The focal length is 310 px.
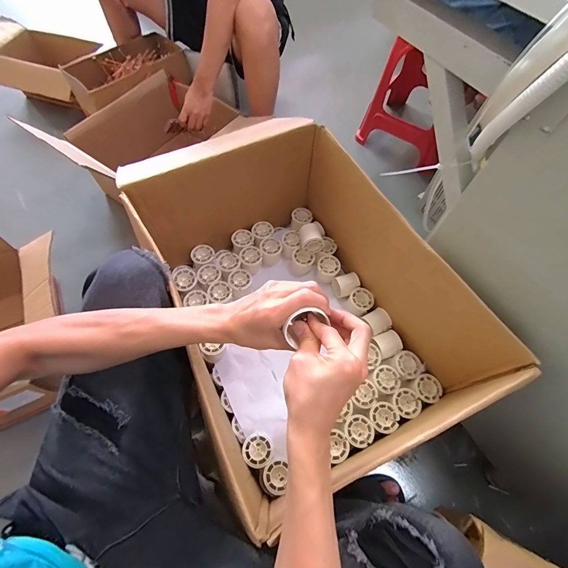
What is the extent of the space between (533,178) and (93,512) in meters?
0.928

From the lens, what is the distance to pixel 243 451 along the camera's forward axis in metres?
0.556

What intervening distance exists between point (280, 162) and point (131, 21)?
0.918 meters

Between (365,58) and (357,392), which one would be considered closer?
(357,392)

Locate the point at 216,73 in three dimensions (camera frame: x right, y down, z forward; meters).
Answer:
(-0.198, -0.615, 0.899)

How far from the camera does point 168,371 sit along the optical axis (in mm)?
449

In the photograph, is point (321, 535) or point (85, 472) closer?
point (321, 535)

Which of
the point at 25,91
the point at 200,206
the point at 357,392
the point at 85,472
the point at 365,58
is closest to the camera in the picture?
the point at 85,472

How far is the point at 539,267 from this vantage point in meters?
0.672

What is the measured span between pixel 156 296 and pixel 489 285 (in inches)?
30.43

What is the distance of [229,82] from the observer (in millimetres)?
1127

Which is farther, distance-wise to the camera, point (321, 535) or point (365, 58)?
point (365, 58)

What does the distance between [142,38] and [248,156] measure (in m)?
0.960

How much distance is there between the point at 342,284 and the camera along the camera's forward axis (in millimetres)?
739

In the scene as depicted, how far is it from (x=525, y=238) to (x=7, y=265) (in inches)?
51.06

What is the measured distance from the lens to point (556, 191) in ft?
1.986

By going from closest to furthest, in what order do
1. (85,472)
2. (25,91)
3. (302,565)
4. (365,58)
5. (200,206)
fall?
(302,565) → (85,472) → (200,206) → (25,91) → (365,58)

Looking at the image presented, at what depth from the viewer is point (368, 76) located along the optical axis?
1702 millimetres

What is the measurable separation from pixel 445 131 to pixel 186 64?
1106mm

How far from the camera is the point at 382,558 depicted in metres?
0.286

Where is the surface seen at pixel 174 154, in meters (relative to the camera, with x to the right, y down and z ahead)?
(-0.252, -0.298, 0.709)

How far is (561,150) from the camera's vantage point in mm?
570

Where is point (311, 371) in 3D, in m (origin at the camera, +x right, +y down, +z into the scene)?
(0.026, 0.084, 0.293)
